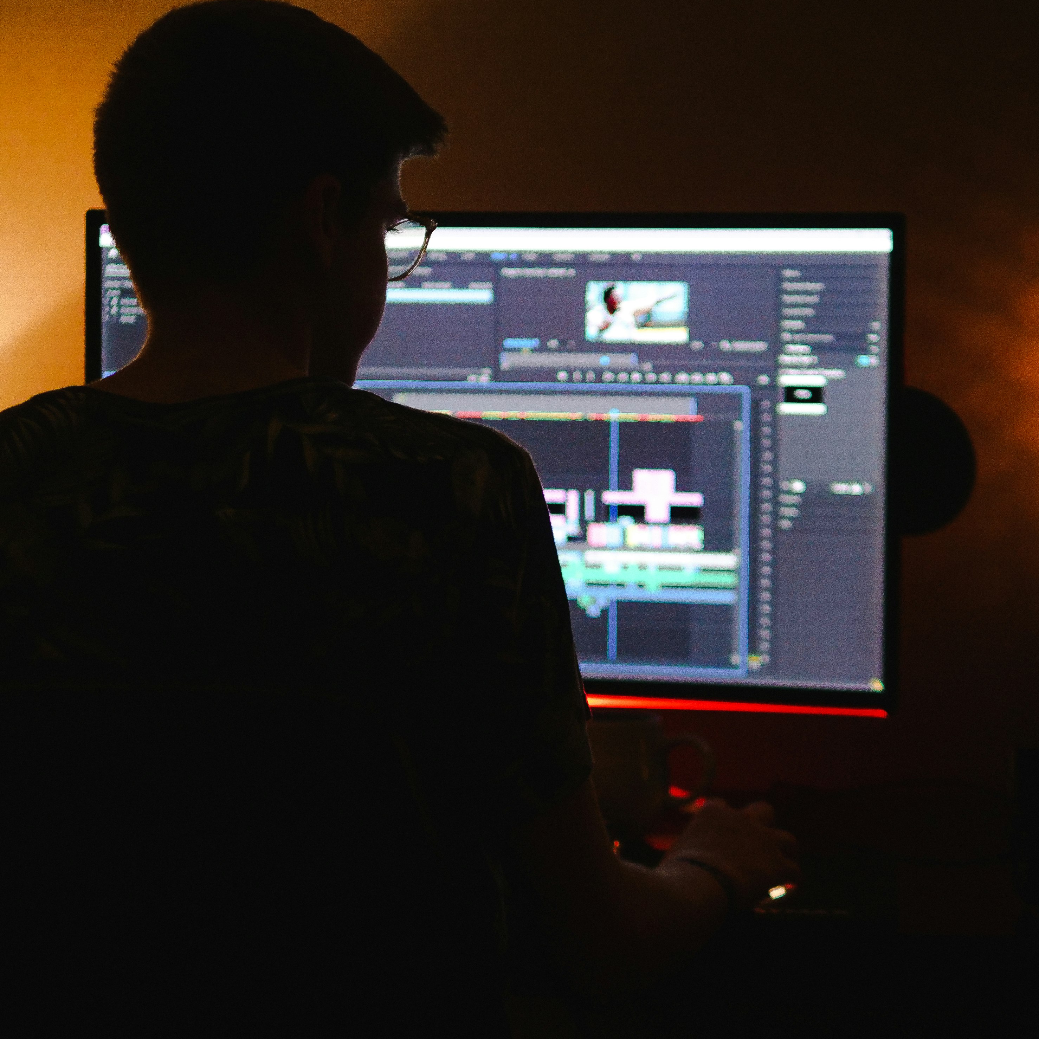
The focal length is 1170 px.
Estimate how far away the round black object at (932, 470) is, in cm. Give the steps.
Endpoints: (916, 387), (913, 536)
Real size ≈ 15.8 cm
Apparent size = √((916 - 913)² + (536 - 387)²) = 149 px
Depth = focal length × real size / apparent size = 1170 × 15.8 / 149 = 124.1 cm
